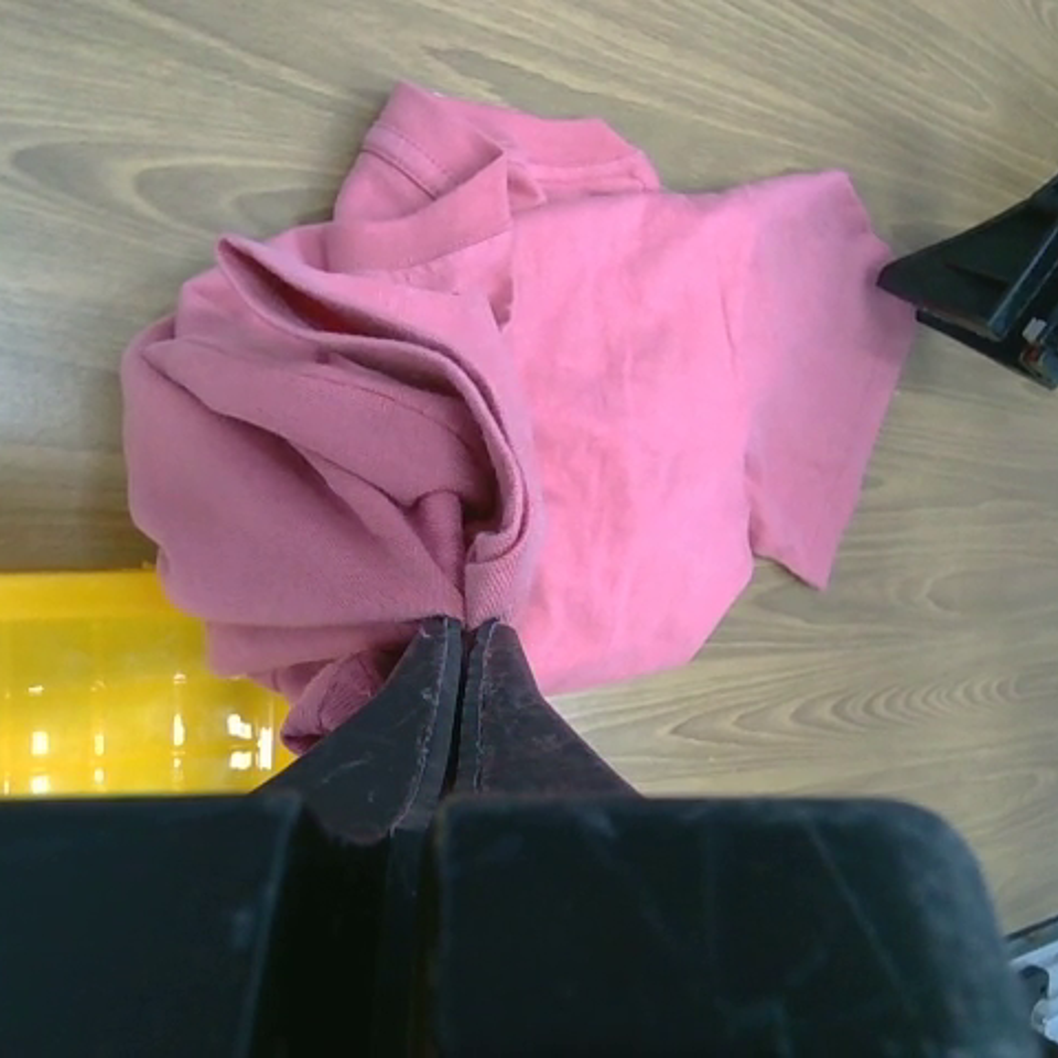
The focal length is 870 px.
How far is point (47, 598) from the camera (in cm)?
22.7
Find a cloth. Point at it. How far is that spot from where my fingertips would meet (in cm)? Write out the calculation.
Where the fingertips would meet: at (472, 635), depth ≈ 14.9 cm
Cloth: at (580, 417), depth ≈ 35.0 cm
Forward = object depth - fingertip depth = 35.0 - 14.9 = 20.1 cm
Right of the fingertips ≈ 3.6 cm
Down from the fingertips ≈ -6.6 cm
Distance = √(forward² + right² + down²) = √(20.1² + 3.6² + (-6.6)²) = 21.5 cm
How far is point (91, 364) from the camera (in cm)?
28.3
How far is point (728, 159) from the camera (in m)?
0.423
